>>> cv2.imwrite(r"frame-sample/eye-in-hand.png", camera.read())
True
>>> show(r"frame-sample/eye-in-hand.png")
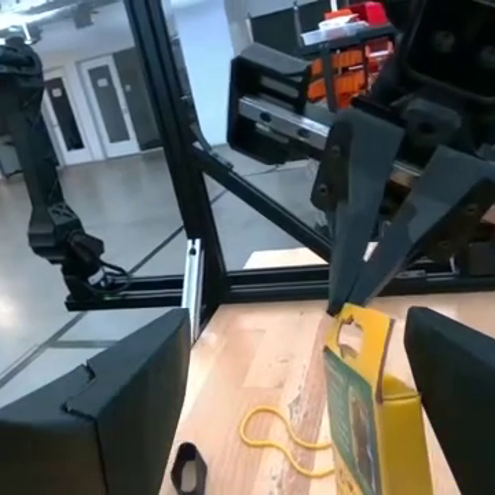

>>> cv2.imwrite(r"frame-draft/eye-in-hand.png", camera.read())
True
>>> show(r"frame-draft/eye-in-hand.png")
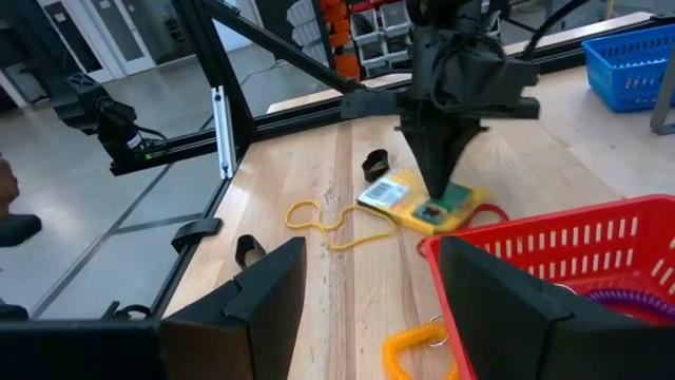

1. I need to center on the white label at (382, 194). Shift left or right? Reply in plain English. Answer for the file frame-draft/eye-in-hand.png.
The answer is right.
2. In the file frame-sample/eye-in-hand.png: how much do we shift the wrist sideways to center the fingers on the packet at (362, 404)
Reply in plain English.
For the packet at (362, 404): 1.6 centimeters right.
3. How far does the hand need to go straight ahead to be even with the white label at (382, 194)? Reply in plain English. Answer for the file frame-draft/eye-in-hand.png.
Around 25.7 centimeters to go.
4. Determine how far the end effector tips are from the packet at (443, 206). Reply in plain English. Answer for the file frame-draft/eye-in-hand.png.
Roughly 24.5 centimeters.
